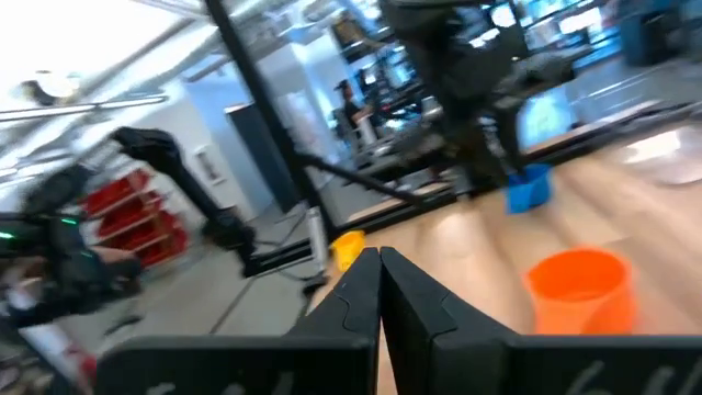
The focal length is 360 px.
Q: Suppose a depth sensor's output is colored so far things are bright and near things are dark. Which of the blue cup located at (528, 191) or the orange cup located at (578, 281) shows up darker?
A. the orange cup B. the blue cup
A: A
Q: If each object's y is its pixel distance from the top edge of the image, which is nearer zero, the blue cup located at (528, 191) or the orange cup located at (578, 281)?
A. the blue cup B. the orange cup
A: A
